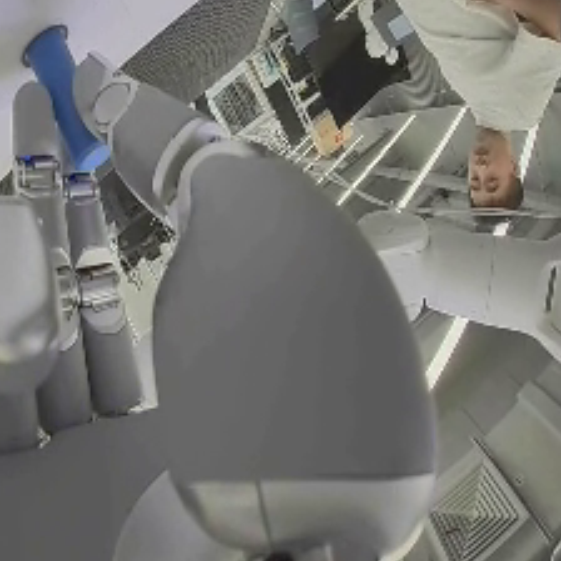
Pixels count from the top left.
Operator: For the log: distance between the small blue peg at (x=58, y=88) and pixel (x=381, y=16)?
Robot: 2747 mm.
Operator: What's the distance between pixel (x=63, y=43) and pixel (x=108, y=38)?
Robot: 53 mm.
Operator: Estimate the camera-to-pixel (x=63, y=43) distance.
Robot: 90 mm.
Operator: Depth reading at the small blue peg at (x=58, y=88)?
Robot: 89 mm.
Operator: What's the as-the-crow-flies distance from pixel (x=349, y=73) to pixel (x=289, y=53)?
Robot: 660 mm.
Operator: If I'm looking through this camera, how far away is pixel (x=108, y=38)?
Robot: 134 mm.
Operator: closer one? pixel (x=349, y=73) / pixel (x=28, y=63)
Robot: Pixel (x=28, y=63).
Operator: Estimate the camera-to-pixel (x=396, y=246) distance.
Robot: 442 mm.
